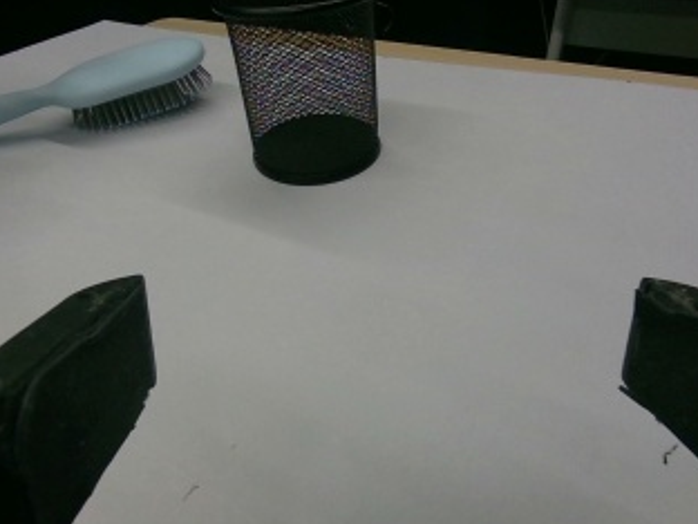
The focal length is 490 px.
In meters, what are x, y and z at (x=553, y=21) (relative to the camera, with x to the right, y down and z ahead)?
(0.613, -0.721, 1.452)

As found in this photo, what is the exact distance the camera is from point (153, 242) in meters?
0.260

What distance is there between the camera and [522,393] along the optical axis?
0.178 m

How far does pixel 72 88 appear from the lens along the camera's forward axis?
0.344 meters

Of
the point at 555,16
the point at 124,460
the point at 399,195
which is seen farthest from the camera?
the point at 555,16

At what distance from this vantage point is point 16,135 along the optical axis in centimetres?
37.3

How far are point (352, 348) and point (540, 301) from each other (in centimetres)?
8.4

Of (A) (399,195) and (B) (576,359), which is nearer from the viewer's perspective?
(B) (576,359)

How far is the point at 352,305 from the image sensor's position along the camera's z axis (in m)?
0.216

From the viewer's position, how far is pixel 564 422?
16.8 centimetres

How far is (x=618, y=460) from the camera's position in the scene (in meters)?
0.157

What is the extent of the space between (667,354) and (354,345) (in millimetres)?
133

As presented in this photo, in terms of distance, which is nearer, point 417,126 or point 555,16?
point 417,126

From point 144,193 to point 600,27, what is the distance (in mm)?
1592

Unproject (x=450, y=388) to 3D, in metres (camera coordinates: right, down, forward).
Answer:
(0.038, 0.047, 0.182)

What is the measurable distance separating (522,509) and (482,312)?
80 millimetres

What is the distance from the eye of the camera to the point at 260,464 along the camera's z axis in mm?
165

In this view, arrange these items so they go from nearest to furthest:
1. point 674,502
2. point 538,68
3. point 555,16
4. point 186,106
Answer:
point 674,502 → point 186,106 → point 538,68 → point 555,16

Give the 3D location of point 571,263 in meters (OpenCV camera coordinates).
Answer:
(0.103, 0.000, 0.226)

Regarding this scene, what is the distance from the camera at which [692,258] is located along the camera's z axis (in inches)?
8.76

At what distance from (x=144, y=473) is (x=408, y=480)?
9.0cm

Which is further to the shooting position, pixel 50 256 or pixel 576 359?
pixel 50 256

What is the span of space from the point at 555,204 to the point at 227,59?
35.1 cm
